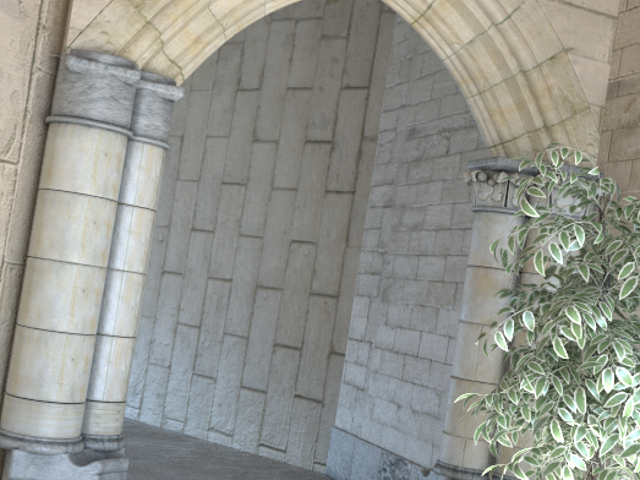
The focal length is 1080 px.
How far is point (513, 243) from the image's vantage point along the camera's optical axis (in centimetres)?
314

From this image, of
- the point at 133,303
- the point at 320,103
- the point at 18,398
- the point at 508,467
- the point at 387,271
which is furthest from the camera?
the point at 320,103

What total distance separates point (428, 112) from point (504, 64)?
1755mm

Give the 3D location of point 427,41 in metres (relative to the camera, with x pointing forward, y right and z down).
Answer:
(4.41, 0.44, -0.81)

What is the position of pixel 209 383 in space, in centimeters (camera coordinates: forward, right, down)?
(750, -75, 99)

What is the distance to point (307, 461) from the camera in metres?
6.80

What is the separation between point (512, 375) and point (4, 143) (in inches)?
72.6

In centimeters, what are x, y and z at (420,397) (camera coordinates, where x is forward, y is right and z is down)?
(560, 52, 82)

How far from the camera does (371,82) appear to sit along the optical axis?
6897 millimetres

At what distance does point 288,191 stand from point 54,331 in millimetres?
3707

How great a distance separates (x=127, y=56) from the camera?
3.77 meters

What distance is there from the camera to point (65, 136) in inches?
145

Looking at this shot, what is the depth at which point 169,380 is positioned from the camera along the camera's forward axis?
25.5 feet

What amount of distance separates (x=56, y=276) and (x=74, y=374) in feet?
1.09

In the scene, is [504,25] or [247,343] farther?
[247,343]

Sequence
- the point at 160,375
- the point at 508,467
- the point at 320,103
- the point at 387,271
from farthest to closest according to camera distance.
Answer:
the point at 160,375 → the point at 320,103 → the point at 387,271 → the point at 508,467

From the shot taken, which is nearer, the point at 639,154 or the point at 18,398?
the point at 18,398

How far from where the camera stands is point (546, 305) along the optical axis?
305cm

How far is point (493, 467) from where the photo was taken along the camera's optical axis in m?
3.10

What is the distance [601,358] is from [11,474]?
1951mm

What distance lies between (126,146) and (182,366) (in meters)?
4.03

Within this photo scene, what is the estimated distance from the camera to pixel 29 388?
3.63 meters
